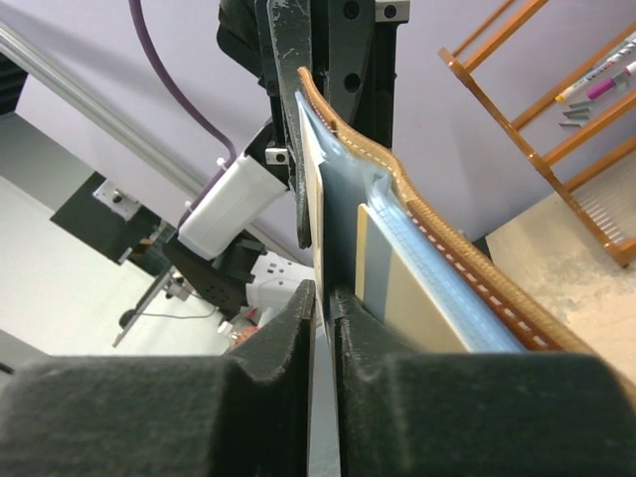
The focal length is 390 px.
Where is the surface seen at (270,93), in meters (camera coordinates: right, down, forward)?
(-0.031, -0.086, 0.224)

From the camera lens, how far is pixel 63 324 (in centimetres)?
259.1

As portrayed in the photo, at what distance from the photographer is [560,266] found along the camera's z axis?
1.753 ft

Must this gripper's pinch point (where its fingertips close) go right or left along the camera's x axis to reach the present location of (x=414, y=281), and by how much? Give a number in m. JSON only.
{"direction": "right", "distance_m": 0.020}

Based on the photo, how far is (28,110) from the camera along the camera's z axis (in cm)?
95.4

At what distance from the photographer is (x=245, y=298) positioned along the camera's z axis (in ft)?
1.664

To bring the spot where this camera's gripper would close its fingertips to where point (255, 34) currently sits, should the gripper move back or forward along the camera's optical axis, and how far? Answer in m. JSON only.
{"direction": "forward", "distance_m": 0.116}

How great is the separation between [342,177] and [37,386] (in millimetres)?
87

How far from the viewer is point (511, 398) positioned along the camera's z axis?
32mm

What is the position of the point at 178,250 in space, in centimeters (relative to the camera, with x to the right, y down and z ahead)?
(-17.7, 0.9, 47.1)

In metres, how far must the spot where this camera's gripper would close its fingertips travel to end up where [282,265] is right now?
0.370

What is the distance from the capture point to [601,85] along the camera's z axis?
0.436 meters

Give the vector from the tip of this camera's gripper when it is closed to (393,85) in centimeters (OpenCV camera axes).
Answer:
(4.1, -10.7, 7.5)

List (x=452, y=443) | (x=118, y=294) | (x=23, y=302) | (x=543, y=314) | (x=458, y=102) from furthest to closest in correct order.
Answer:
(x=118, y=294) → (x=23, y=302) → (x=458, y=102) → (x=543, y=314) → (x=452, y=443)

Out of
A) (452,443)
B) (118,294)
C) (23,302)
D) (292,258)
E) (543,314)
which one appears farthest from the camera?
(118,294)

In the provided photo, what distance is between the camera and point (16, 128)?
2.929 m

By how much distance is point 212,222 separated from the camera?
0.436m

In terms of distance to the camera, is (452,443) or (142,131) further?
(142,131)

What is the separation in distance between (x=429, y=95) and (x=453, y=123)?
62mm

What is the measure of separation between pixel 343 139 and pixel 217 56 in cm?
59.9

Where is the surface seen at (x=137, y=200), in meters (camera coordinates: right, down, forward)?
(-0.525, -0.122, 1.090)

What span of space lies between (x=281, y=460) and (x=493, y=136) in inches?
26.75

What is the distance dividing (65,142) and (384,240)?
1171 mm

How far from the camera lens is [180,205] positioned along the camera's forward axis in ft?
3.432

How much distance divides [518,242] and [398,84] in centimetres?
31.8

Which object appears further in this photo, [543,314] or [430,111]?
[430,111]

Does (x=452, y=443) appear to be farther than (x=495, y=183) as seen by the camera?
No
